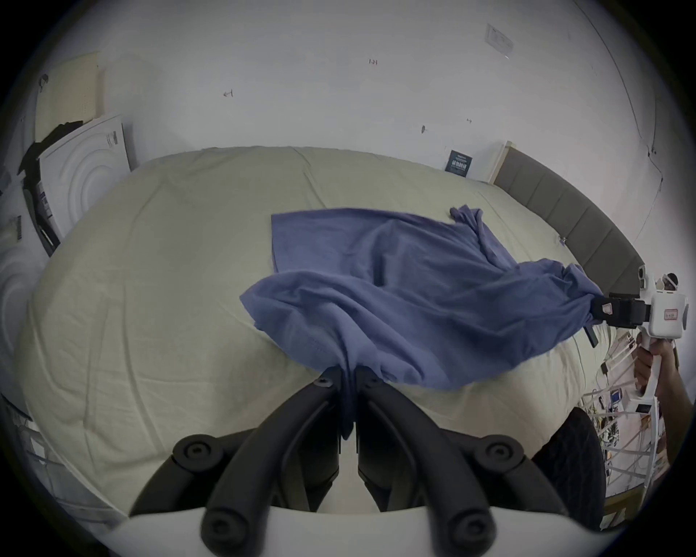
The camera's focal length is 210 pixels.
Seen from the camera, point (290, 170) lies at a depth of 52.4 cm.
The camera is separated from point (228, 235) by 30.0 cm.
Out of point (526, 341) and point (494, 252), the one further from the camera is point (494, 252).
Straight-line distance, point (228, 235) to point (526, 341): 44.7 cm.
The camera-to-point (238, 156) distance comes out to 58.9 cm.
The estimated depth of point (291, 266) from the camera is 27.4 cm.
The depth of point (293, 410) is 6.6 cm.
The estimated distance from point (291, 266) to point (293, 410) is 22.5 cm.
